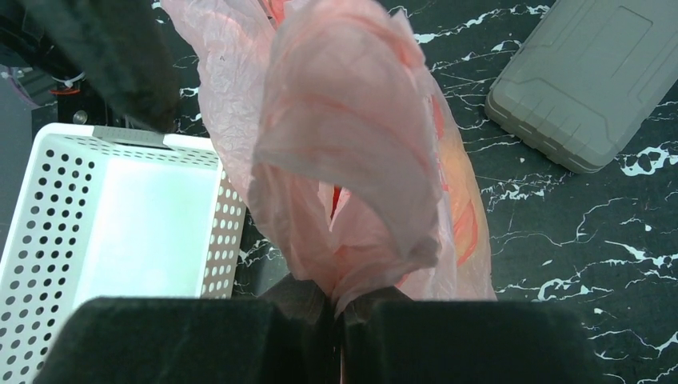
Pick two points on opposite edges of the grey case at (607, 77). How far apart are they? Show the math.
Actual size ≈ 12.2 cm
Opposite edges: (538, 24), (651, 112)
Size in pixels = √((651 - 538)² + (112 - 24)²) = 143 px
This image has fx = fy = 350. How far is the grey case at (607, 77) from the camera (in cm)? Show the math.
Depth = focal length · actual size / size in pixels = 350 · 12.2 / 143 = 29.9 cm
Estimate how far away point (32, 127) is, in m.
0.447
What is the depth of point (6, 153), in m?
0.447
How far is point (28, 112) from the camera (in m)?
0.452
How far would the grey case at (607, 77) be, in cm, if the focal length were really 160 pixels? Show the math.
Depth = focal length · actual size / size in pixels = 160 · 12.2 / 143 = 13.7 cm
